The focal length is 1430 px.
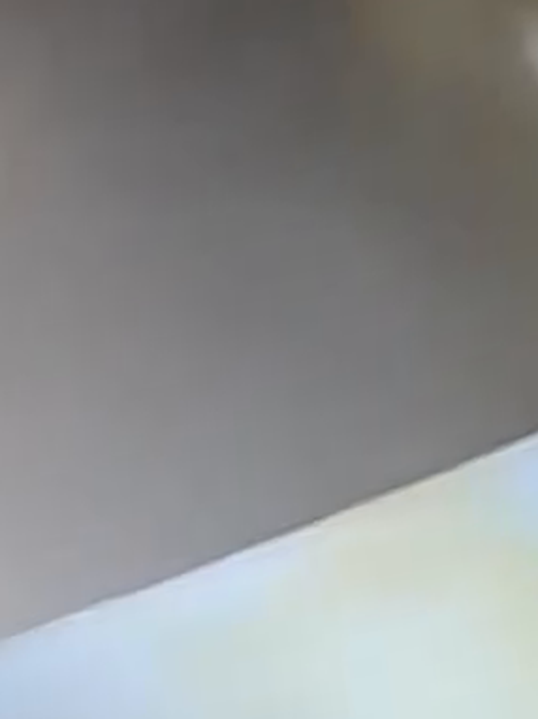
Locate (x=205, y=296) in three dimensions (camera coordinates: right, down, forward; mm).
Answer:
(-29, -28, 645)

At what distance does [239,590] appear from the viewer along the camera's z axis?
0.49 metres

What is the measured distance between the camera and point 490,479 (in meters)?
0.51

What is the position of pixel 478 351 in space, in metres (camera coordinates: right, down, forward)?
(0.089, -0.003, 0.617)

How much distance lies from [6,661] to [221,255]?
0.24m

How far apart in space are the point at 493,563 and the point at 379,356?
0.17 m

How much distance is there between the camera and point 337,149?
668 millimetres

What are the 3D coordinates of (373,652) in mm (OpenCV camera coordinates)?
(35, 98, 475)

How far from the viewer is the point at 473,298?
62.7 centimetres

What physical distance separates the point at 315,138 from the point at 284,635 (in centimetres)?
27.2

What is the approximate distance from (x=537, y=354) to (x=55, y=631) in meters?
0.24

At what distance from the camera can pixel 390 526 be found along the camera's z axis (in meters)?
0.50

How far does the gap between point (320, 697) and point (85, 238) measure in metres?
0.27

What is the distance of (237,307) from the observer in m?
0.64

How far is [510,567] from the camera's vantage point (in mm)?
480

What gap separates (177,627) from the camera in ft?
1.58

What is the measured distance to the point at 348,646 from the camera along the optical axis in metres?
0.48

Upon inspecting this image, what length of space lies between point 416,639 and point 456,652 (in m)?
0.01
